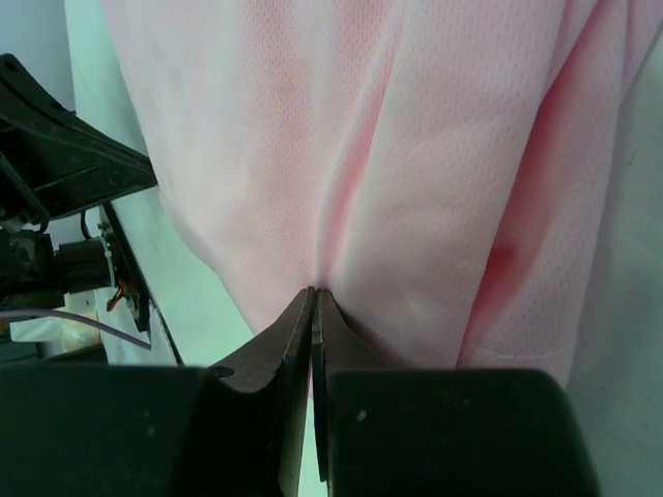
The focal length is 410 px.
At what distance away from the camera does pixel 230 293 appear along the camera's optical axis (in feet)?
0.63

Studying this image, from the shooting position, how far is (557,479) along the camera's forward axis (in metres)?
0.03

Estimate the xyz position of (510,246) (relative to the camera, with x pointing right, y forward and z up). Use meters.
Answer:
(0.037, 0.085, 0.002)

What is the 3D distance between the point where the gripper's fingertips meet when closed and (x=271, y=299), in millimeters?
23

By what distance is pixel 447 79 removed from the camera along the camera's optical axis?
0.08 m

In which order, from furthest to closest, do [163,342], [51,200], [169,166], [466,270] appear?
[163,342]
[51,200]
[169,166]
[466,270]

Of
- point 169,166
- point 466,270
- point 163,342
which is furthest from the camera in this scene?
point 163,342

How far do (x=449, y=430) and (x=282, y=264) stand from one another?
125mm

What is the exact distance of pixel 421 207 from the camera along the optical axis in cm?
9.2

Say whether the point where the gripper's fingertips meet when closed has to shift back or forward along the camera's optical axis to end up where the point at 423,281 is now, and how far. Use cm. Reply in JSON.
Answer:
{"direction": "back", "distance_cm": 5.3}

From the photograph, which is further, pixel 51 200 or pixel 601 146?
pixel 51 200

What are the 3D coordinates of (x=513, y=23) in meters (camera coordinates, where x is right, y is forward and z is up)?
(0.032, 0.071, 0.041)

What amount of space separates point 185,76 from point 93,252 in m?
0.39

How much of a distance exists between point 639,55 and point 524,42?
1.7cm

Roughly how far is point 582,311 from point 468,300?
0.02 metres

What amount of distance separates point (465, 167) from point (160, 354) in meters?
0.42

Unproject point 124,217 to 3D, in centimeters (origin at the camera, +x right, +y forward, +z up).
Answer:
(-23.4, 45.6, 4.2)

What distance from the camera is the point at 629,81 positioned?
66 millimetres

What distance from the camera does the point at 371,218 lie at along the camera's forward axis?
0.346 feet

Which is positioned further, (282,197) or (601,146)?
(282,197)

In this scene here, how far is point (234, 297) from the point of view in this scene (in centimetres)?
18.8

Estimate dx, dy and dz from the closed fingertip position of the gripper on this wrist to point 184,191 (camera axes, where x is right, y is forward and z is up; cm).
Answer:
(-6.4, 4.3, 4.7)

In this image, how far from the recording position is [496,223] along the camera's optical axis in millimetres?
82

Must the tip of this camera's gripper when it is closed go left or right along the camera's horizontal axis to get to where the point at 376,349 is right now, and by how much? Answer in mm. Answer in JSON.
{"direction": "right", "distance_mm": 19}

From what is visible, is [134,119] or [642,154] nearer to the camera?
[642,154]

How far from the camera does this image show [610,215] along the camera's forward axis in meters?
0.07

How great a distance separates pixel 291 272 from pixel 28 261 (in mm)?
413
